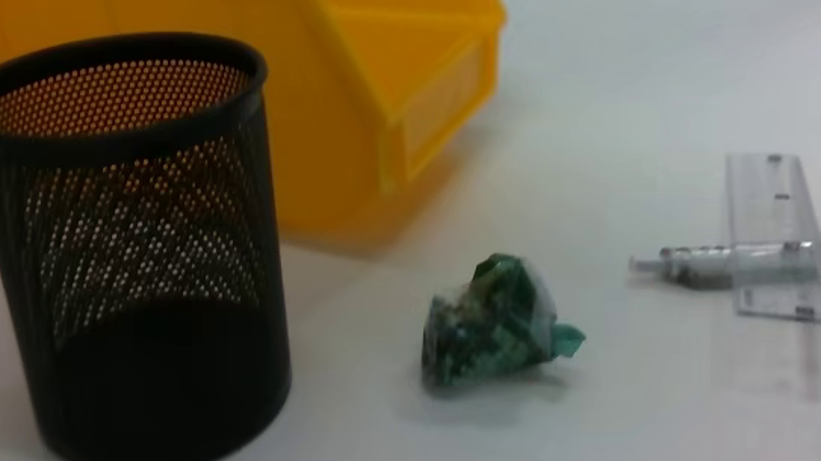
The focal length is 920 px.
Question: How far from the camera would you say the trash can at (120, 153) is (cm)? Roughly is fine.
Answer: 22 cm.

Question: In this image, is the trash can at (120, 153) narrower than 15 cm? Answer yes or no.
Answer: Yes.

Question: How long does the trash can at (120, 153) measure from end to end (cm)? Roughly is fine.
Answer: 13 cm.

